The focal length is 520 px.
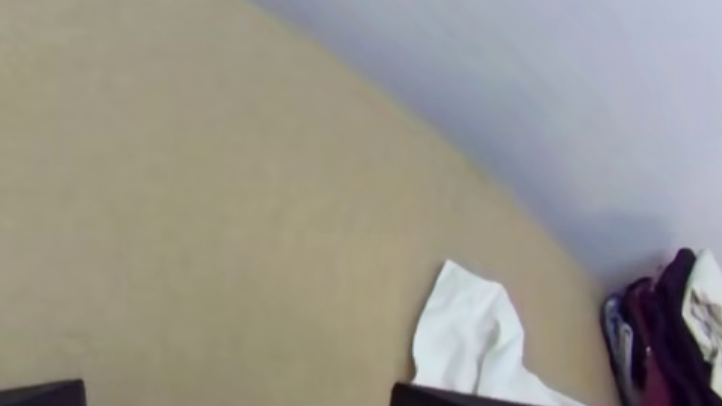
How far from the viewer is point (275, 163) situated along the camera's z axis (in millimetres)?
377

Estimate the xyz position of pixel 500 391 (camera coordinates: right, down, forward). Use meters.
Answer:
(0.114, 0.141, 0.378)

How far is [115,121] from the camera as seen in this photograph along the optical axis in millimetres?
296

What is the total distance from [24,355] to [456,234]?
404mm

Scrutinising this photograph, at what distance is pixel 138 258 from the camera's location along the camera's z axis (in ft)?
0.859

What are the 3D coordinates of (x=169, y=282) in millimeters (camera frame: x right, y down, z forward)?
(-104, 43, 269)

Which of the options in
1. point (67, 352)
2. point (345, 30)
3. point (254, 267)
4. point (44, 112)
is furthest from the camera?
point (345, 30)

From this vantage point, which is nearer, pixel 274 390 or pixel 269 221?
pixel 274 390

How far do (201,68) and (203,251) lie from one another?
157mm

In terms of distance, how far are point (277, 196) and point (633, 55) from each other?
0.476m

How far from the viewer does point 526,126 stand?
64.7 cm

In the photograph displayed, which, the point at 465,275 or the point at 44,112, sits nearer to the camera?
the point at 44,112

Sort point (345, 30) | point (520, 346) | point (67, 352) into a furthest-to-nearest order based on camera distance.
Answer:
point (345, 30) → point (520, 346) → point (67, 352)

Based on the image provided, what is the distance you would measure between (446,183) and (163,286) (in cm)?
35.1

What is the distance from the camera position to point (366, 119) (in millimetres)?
499

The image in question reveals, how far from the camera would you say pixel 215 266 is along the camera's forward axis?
0.968ft

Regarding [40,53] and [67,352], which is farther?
[40,53]

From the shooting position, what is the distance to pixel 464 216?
0.540 metres

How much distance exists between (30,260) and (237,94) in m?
0.216

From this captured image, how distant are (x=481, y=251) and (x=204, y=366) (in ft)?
1.135

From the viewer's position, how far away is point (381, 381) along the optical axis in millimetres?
344

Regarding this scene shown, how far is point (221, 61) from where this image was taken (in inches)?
15.63

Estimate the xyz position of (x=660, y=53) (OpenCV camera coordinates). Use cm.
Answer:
(37.8, -18.8, 54.8)
